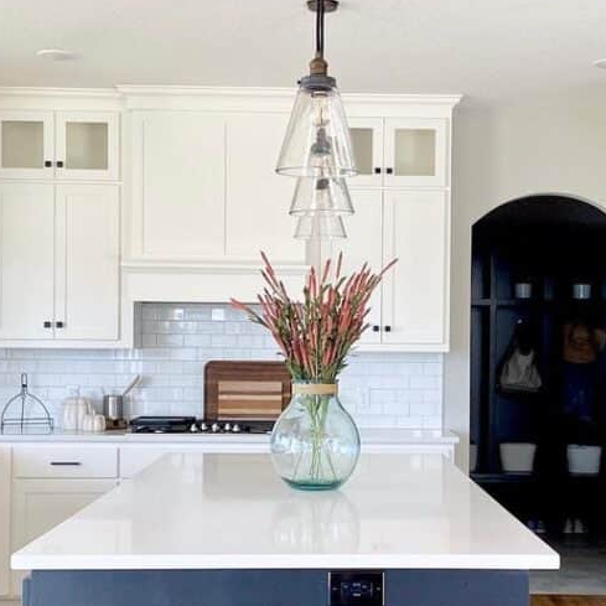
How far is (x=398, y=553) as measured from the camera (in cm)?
222

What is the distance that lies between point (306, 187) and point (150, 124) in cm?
265

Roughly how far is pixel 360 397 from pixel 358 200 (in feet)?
3.54

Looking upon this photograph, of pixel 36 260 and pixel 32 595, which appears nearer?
pixel 32 595

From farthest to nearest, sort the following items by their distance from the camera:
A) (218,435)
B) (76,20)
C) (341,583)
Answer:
(218,435) → (76,20) → (341,583)

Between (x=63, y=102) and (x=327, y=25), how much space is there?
188 centimetres

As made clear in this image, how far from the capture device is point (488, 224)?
28.9 feet

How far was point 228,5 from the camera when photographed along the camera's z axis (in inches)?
168

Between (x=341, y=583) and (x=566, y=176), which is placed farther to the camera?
(x=566, y=176)

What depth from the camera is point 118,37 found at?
4765mm

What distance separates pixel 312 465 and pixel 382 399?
2.95 meters

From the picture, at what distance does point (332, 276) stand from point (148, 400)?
1216 mm

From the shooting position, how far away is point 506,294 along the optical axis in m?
8.92

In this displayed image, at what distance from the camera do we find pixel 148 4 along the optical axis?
429 centimetres

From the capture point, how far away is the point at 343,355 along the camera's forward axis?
9.83 feet

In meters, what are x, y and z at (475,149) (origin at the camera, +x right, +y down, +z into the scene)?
(0.93, -0.83, 5.99)

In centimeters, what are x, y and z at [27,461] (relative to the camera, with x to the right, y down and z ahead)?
(-134, 78, 545)

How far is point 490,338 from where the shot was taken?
8876 mm

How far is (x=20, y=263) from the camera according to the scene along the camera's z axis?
5.74 m

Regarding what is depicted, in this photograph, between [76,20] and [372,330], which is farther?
[372,330]

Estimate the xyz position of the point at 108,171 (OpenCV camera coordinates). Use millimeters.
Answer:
(-990, -667, 5750)

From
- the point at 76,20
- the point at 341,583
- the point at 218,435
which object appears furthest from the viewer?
the point at 218,435

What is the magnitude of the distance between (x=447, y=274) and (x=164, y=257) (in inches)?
56.8
